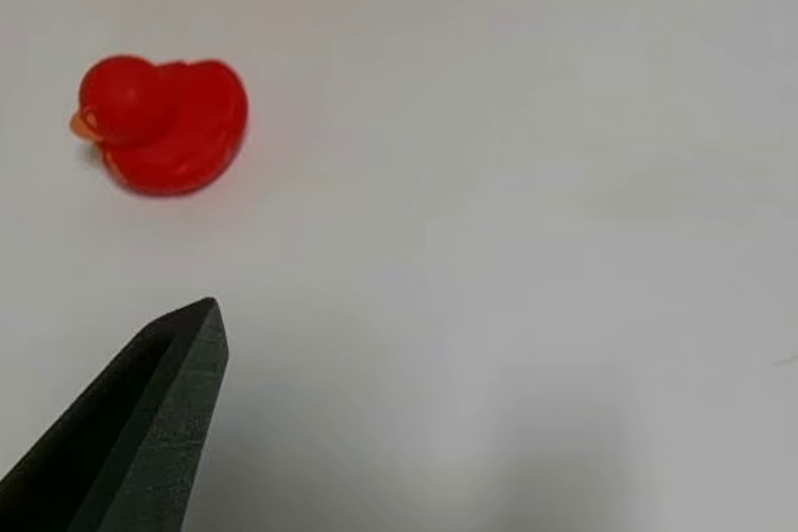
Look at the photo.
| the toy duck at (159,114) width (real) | 5 cm |
